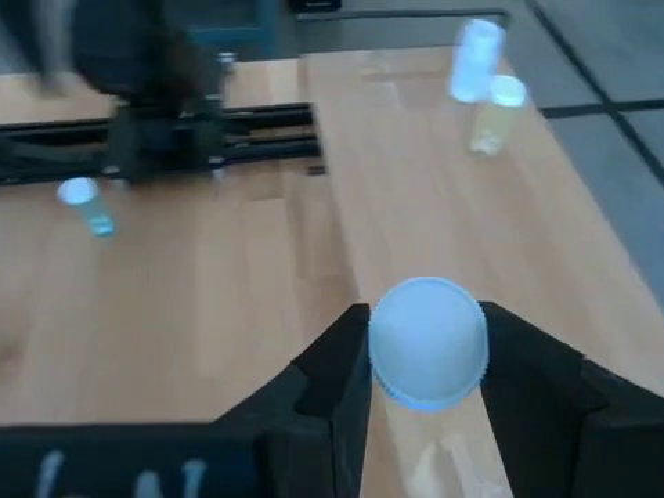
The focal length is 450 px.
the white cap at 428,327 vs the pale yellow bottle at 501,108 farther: pale yellow bottle
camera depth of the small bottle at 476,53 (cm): 36.5
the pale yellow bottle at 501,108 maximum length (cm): 6.4
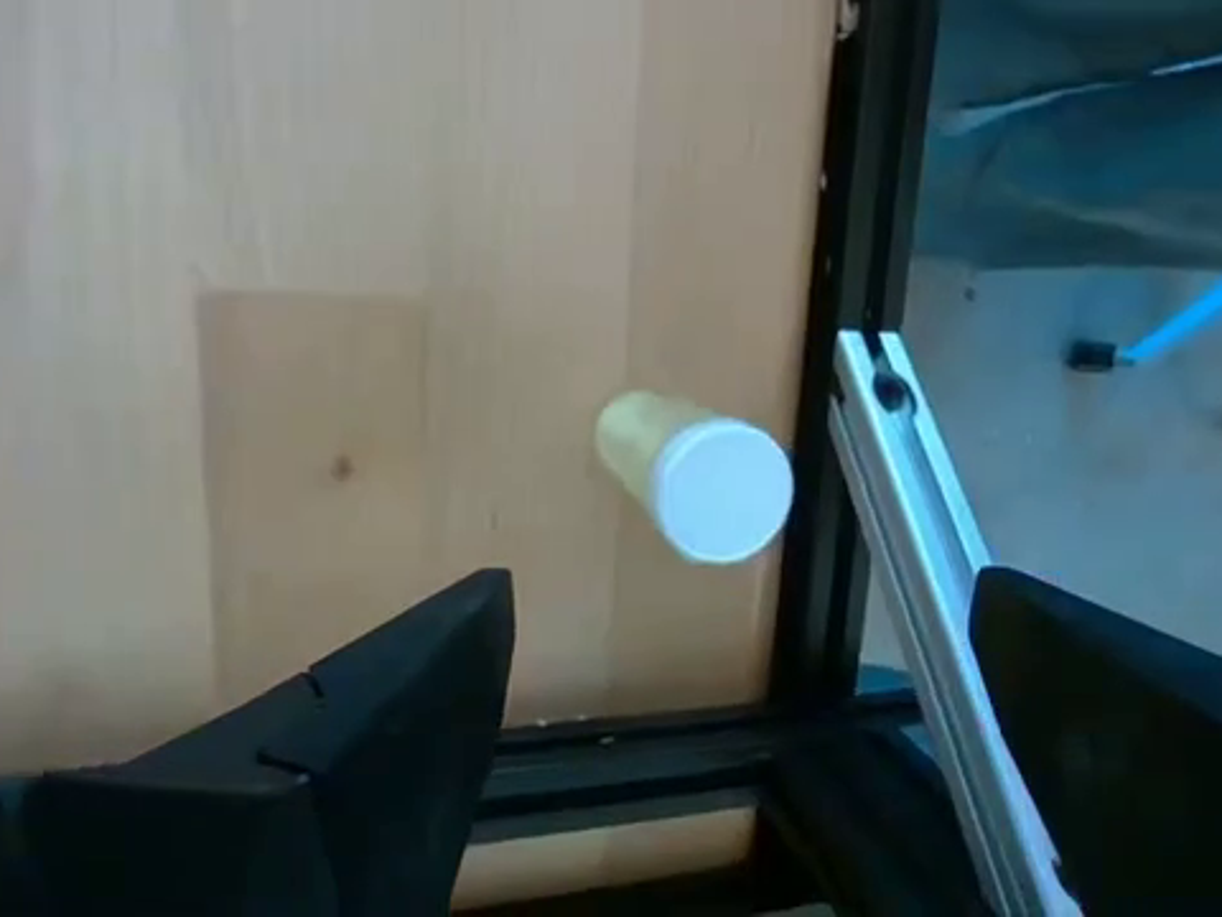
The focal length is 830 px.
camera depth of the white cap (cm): 15.2
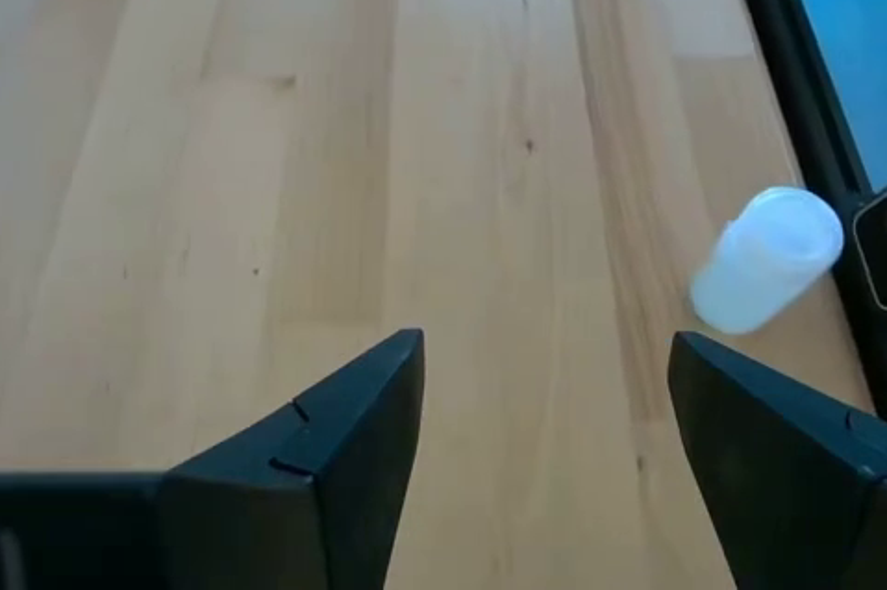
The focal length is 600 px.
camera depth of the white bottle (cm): 19.1
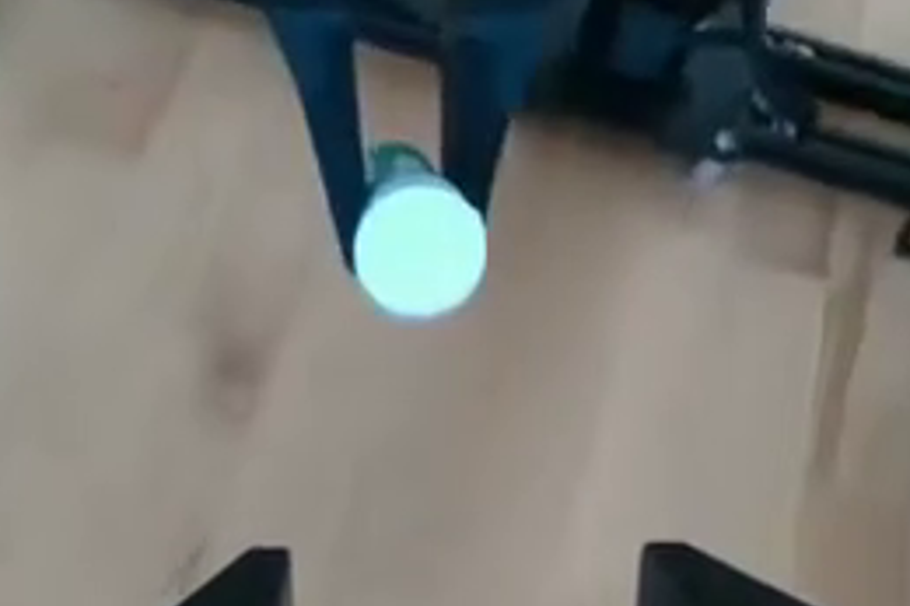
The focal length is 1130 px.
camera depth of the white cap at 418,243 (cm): 23.2
